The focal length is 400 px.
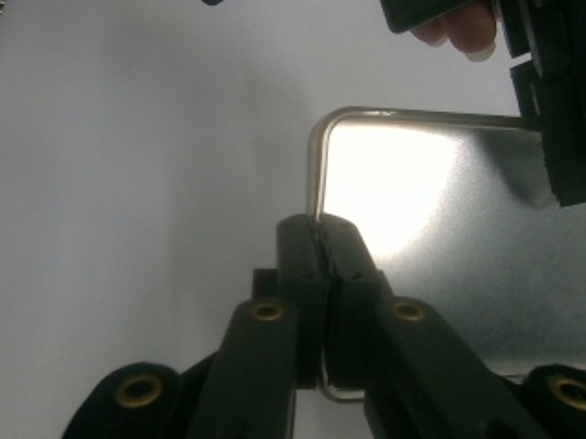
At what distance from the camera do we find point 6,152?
0.541ft

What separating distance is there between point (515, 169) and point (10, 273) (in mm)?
170

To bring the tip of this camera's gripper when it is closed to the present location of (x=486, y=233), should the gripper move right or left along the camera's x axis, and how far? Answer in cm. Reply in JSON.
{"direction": "right", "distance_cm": 4.6}

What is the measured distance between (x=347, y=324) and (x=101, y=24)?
22.9 centimetres

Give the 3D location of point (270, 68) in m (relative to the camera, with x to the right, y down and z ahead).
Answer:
(-0.015, -0.095, 0.251)

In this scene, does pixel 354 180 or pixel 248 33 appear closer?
pixel 354 180

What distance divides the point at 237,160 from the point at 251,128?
25 mm

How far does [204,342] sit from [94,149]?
0.337 feet

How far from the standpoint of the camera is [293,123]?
9.16 inches

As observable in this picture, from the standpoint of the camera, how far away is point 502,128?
10.1cm

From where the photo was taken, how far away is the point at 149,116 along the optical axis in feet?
0.656

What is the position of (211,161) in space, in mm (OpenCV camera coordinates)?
(-41, -29, 199)

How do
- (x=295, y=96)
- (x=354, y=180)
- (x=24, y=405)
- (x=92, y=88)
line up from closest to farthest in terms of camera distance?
(x=354, y=180) < (x=24, y=405) < (x=92, y=88) < (x=295, y=96)

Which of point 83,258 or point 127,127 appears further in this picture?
point 127,127

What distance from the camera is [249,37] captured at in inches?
10.19

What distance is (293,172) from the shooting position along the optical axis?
0.700ft

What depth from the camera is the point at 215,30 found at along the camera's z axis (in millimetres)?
250

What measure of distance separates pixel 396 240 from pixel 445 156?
0.079ft

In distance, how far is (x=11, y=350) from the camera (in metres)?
0.132

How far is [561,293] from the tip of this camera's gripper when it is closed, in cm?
7.3

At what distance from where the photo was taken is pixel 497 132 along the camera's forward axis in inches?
3.97

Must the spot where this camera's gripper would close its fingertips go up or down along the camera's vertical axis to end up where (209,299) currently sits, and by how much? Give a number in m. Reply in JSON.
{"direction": "down", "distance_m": 0.026}

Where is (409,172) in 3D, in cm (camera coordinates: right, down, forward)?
(2.9, -1.2, 9.9)

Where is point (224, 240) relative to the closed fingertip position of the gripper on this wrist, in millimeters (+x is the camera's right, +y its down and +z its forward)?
(-35, 3, 67)

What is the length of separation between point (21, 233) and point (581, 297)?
0.633 feet

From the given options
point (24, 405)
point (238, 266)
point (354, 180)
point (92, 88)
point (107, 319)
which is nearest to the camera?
point (354, 180)

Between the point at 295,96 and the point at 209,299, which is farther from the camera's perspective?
the point at 295,96
